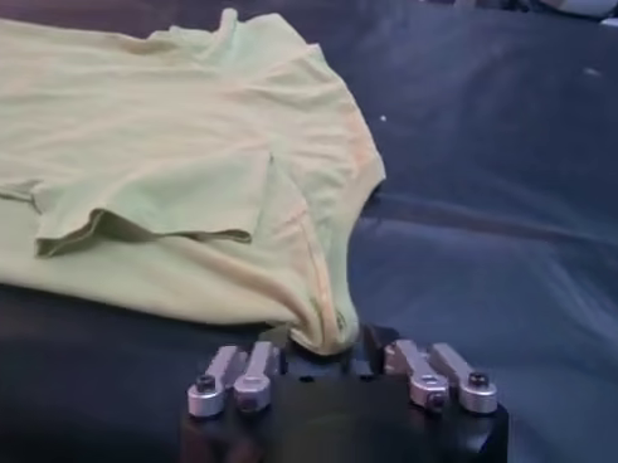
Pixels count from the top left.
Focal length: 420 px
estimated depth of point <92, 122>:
15.0 in
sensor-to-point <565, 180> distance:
14.2 in
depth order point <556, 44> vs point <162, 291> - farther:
point <556, 44>
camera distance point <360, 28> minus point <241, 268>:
9.9 in
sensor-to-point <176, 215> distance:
11.1 in
